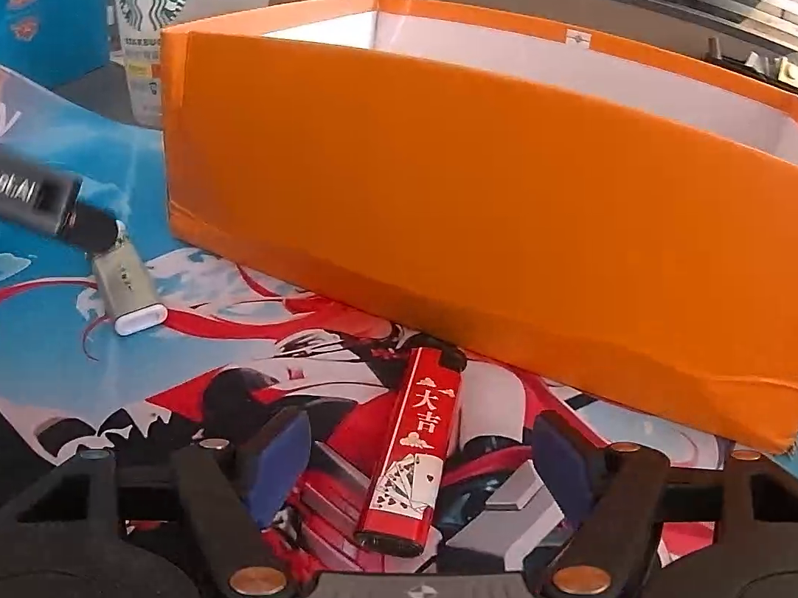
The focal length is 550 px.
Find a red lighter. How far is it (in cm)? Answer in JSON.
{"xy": [412, 456], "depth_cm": 15.5}
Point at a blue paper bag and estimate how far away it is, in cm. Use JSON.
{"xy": [15, 15], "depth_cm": 39.4}
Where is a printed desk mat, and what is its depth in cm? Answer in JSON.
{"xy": [33, 332], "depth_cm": 18.7}
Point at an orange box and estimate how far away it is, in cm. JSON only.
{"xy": [512, 212], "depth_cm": 16.6}
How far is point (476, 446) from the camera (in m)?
0.172
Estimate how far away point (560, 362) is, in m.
0.189
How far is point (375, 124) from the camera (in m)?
0.169
